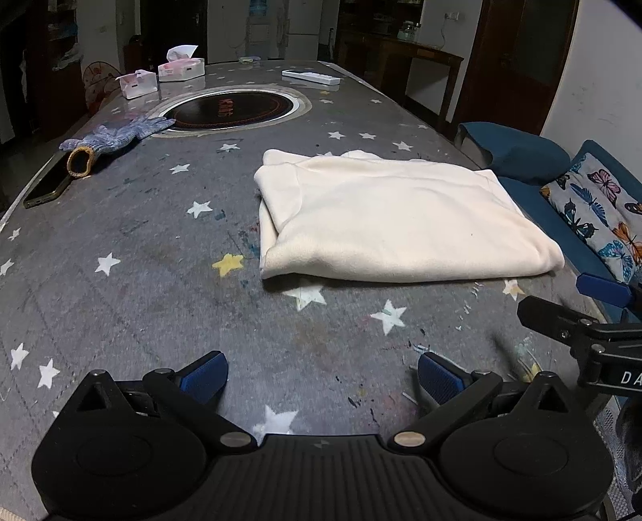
In terms of depth, which comes first from the camera: the round inset hob at pixel (237, 109) or the cream garment at pixel (401, 217)? The closer one is the cream garment.
Estimate depth: point (228, 263). Measure in metres. No need to be exact. Maybe 0.20 meters.
How far are the remote at pixel (310, 77) and the round inset hob at pixel (237, 109) from each other in metres? No need to be exact. Approximately 0.26 meters.
Estimate the real-world distance between the cream garment at pixel (401, 217) and the grey star-patterned table at pixel (140, 280). Measure in metres. No need to be exact. Around 0.20 meters, point to point.
Let me check the distance from point (228, 263) to point (443, 131). Measure in metres. No need to be exact. About 2.67 meters apart.
